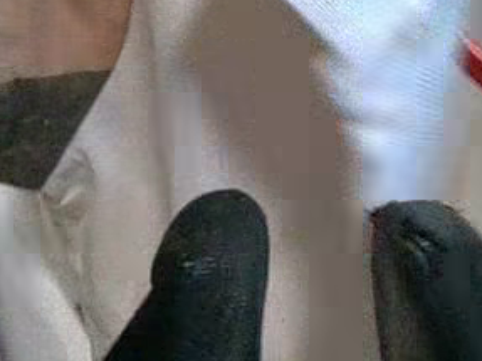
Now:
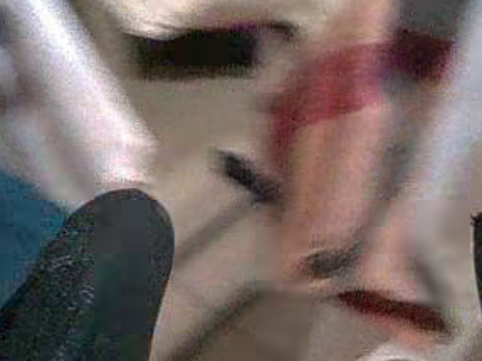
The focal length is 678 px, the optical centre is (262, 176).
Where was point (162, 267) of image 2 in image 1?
on the gripper
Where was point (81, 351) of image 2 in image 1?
on the gripper
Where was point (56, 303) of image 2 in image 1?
on the gripper
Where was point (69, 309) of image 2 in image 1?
on the gripper
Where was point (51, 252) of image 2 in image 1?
on the gripper
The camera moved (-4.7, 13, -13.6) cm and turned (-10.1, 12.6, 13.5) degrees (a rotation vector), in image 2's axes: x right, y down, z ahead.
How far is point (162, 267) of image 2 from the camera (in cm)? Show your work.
In image 1: it moves with the camera, so can't triangulate
Depth ~ 9.4 cm
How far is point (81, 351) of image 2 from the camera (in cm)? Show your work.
In image 1: it moves with the camera, so can't triangulate
Depth ~ 6.4 cm
